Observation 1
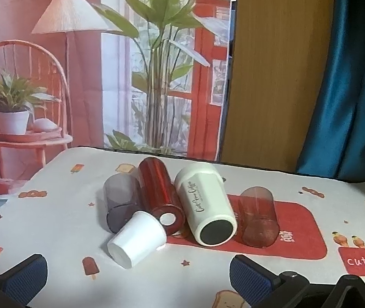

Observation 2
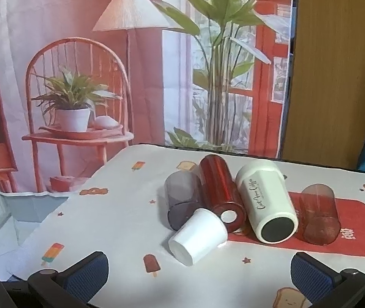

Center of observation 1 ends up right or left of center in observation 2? right
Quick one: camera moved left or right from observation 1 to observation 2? left
